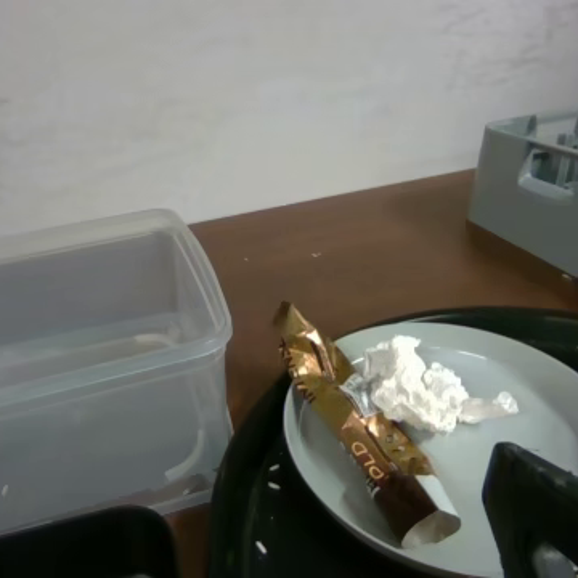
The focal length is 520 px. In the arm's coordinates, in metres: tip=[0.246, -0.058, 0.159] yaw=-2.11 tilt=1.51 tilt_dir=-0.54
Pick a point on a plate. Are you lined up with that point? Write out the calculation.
Plate: at (554, 434)
Spot straight below the gripper: below the image
Offset right in the image ≈ 0.176 m
Offset up in the image ≈ 0.159 m
Image right, in the arm's axes = (cos(yaw), sin(yaw)) = (cos(-2.11), sin(-2.11)) = (-0.513, -0.858)
Image up, in the arm's axes = (-sin(yaw), cos(yaw)) = (0.858, -0.513)
Move = offset right · image right + offset up · image up = 0.176 · (-0.513, -0.858) + 0.159 · (0.858, -0.513) = (0.046, -0.233) m
Goal = tip + move = (0.246, -0.058) + (0.046, -0.233) = (0.292, -0.291) m
Length of the move = √(0.046² + (-0.233)²) = 0.237 m
Lined up (within 0.02 m)? 0.237 ≥ 0.02, so no
